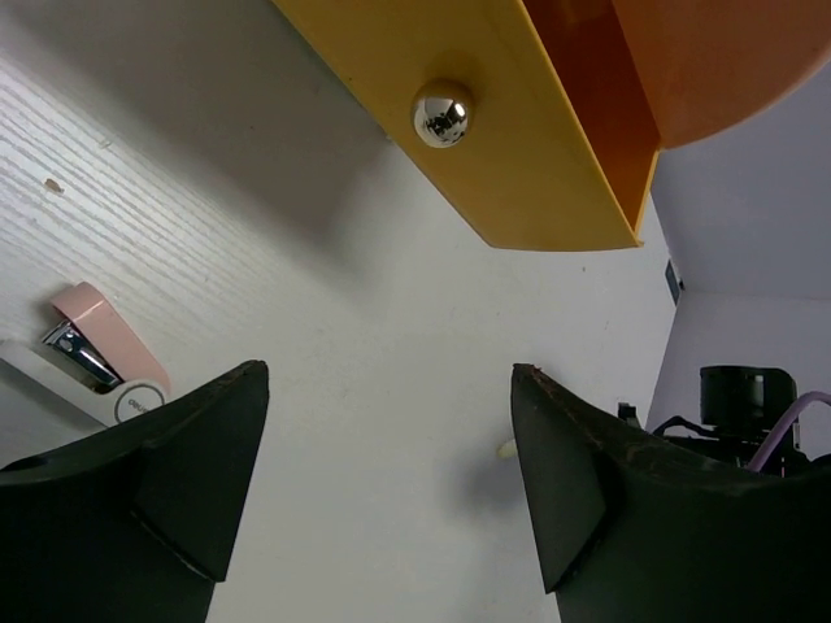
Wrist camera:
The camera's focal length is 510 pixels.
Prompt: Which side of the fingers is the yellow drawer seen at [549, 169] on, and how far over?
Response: 2.4 in to the right

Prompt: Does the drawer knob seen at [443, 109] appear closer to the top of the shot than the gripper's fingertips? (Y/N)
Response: Y

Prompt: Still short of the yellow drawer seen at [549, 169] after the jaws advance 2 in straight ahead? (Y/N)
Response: Y

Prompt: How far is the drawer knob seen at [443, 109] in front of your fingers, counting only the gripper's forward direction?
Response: 3.2 in

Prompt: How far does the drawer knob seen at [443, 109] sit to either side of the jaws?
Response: 0.7 in to the right

